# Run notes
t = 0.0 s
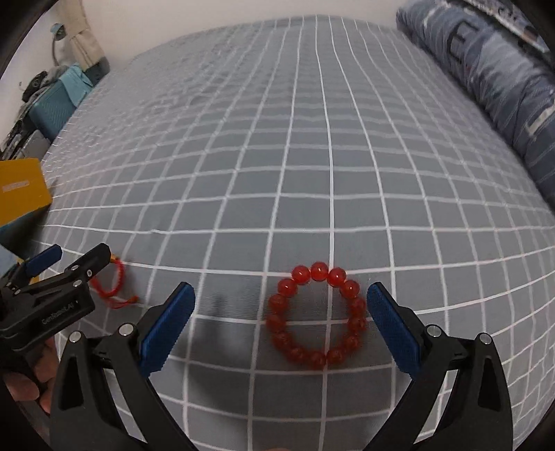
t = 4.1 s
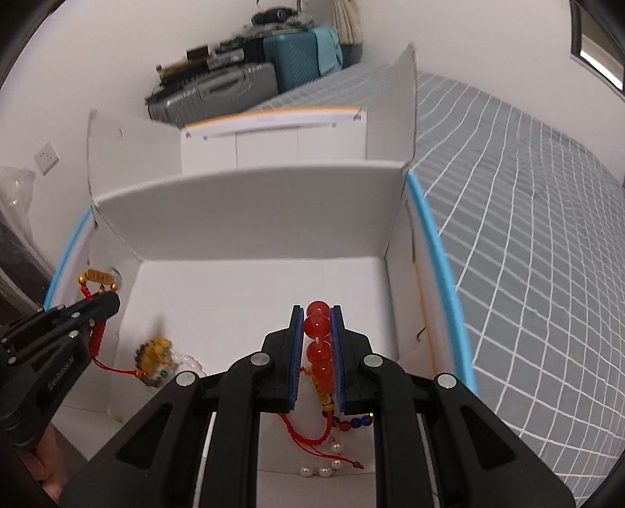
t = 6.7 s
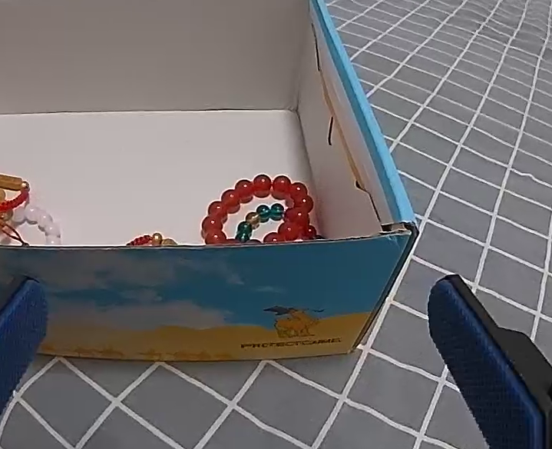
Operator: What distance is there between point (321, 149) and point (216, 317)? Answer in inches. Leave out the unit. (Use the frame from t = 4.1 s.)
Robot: 11.8
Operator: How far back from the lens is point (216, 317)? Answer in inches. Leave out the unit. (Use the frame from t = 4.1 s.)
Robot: 9.0
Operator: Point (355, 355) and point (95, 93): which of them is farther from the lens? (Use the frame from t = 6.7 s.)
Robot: point (95, 93)
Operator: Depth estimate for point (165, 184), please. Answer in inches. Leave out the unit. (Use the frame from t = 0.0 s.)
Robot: 8.6
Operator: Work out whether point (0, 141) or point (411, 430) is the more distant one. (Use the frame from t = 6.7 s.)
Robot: point (0, 141)
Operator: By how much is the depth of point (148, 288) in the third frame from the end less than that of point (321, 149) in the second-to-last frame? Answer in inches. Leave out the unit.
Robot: 8.6
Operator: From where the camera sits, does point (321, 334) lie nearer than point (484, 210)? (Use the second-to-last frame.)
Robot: yes
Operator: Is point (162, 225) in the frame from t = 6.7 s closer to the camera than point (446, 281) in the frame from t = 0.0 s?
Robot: no
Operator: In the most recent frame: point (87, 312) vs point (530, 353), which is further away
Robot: point (87, 312)
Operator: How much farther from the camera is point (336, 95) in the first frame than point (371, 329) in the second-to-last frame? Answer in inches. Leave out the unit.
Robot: 3.4
